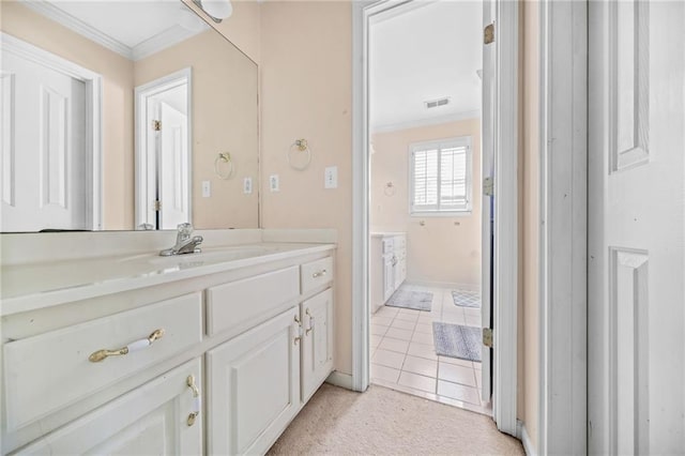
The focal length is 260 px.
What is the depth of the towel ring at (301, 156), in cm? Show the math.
Edges: (299, 138), (299, 171)
Actual size ~ 19.6 cm
Size in pixels = 171 - 138 = 33 px
Distance from the camera = focal length * actual size / size in pixels = 260 * 19.6 / 33 = 154.4 cm
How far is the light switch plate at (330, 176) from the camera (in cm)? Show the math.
Edges: (331, 166), (331, 188)
Actual size ~ 12.9 cm
Size in pixels = 188 - 166 = 22 px
Distance from the camera = focal length * actual size / size in pixels = 260 * 12.9 / 22 = 152.5 cm
